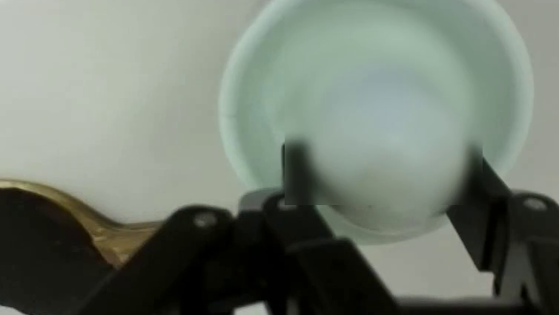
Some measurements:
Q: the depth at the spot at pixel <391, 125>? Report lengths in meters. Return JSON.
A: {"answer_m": 0.153}
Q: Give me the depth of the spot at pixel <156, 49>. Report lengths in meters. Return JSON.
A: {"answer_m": 0.279}
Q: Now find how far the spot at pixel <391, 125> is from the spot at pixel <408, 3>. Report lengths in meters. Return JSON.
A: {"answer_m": 0.040}
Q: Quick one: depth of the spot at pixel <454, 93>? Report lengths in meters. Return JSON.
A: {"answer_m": 0.174}
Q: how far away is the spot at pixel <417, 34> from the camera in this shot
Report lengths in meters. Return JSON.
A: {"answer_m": 0.168}
